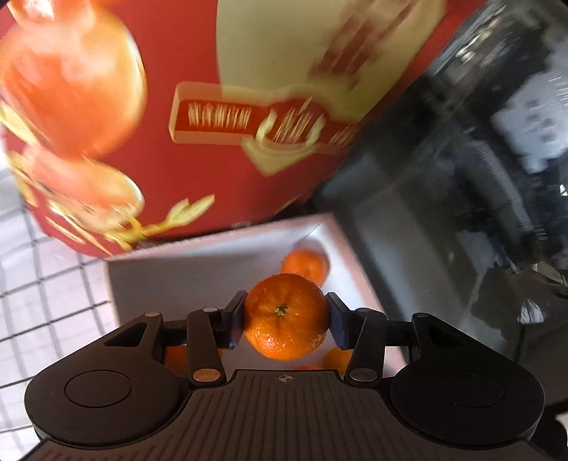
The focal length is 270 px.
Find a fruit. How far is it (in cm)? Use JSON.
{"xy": [287, 312], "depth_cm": 12.3}
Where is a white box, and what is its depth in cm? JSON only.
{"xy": [176, 279], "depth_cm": 19.6}
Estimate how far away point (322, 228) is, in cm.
24.8
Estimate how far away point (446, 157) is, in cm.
20.7
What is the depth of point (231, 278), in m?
0.23
